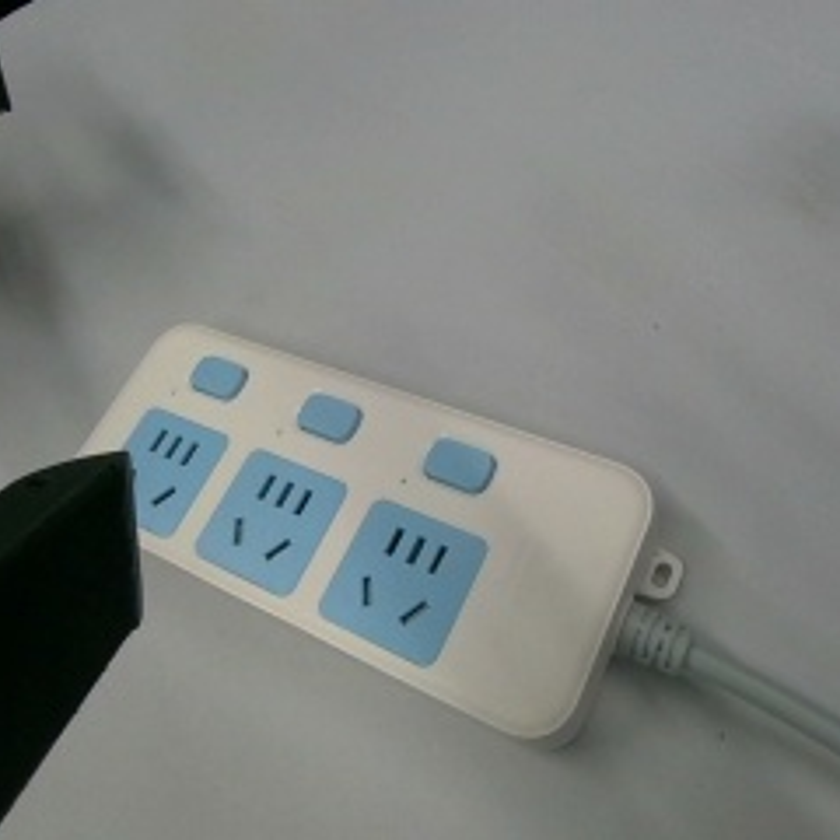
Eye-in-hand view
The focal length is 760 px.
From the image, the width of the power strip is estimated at 6.8 centimetres.
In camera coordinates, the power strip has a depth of 19.5 centimetres.
